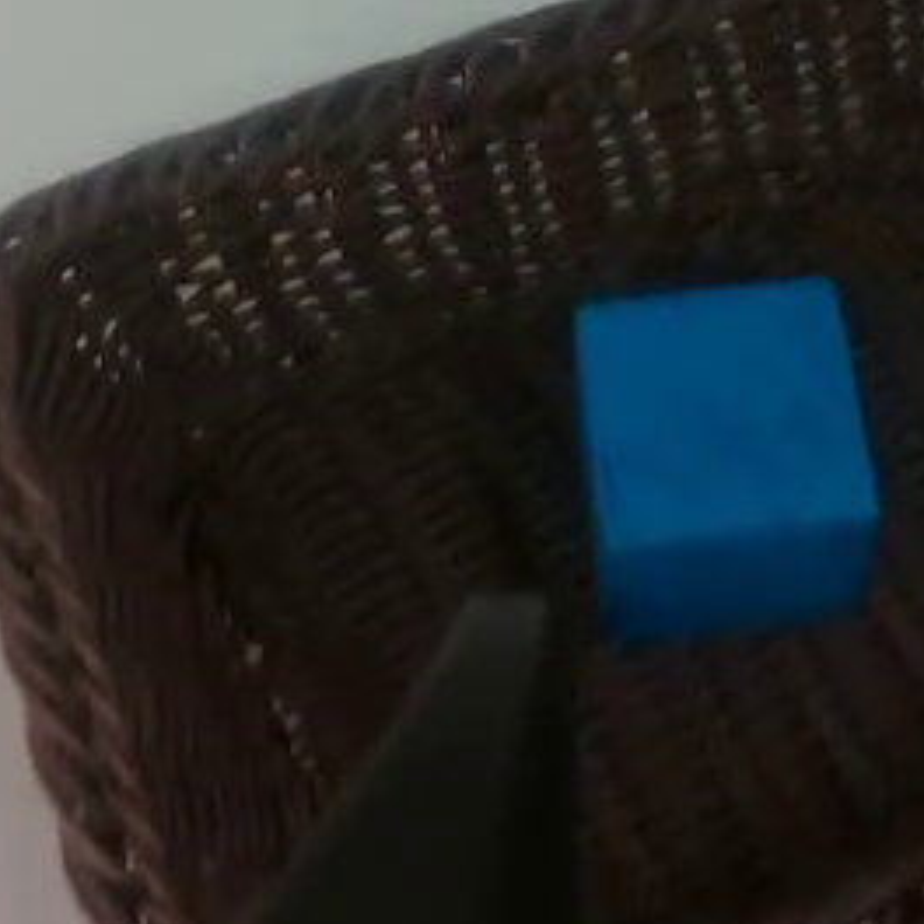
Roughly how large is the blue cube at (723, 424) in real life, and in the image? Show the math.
True span ≈ 6.9 cm
Edges: (708, 288), (748, 632)
Span in pixels = √((748 − 708)² + (632 − 288)²) = 346 px
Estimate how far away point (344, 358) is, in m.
0.45
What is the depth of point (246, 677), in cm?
40.9
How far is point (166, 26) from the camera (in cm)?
51.0
